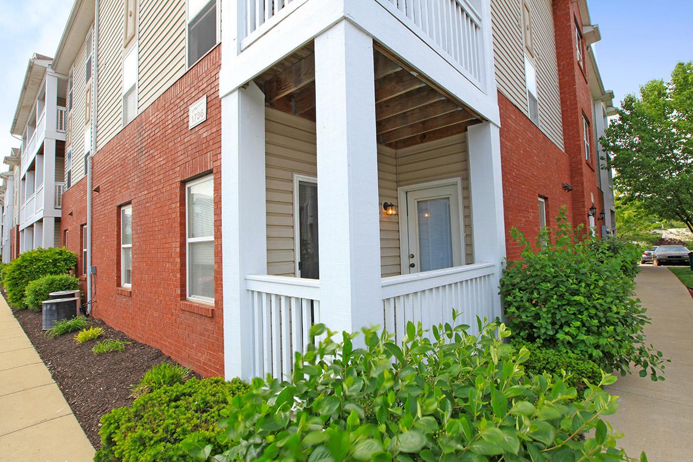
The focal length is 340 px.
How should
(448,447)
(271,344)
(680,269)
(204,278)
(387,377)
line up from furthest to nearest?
(680,269) > (204,278) > (271,344) > (387,377) > (448,447)

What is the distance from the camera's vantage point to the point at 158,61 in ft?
18.0

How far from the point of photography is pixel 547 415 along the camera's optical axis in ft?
3.55

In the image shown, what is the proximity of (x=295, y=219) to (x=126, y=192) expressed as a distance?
3.85m

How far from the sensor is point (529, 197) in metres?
6.16

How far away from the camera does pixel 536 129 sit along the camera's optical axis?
22.8 ft

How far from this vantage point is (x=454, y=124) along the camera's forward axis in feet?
15.7

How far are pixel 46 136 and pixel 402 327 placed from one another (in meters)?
14.8

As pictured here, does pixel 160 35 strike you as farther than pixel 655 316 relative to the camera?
No

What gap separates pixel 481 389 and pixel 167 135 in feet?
17.1

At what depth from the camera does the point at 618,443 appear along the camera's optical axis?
274 centimetres

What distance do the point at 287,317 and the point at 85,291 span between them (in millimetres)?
8482

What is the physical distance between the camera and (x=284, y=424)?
1.19 m

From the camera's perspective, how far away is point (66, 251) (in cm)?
998

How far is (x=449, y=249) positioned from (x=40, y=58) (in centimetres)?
1550

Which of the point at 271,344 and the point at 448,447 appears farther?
the point at 271,344

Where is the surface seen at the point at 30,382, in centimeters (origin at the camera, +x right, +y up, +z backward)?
(-395, -189, -429)

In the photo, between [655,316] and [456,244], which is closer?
[456,244]

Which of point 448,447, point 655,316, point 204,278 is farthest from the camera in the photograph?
point 655,316

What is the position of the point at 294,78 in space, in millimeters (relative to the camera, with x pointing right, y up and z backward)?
(-509, 1482, -3340)

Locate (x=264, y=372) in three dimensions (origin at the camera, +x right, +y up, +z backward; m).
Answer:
(-0.75, -1.29, -3.12)

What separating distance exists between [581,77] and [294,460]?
43.5 feet

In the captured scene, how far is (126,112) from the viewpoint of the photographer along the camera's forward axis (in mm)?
6652
